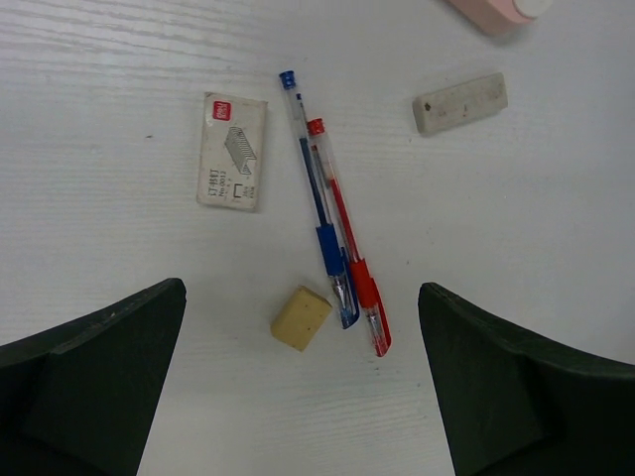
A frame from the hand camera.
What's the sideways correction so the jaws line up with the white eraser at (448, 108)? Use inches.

Right 3.2 inches.

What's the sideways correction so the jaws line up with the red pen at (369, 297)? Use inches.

Right 1.5 inches.

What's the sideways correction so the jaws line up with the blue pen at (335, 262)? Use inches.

Right 0.7 inches.

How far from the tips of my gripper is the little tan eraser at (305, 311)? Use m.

About 0.075 metres.

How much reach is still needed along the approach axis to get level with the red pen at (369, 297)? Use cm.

About 4.2 centimetres.

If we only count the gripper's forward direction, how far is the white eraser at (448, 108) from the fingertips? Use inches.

About 4.5 inches.

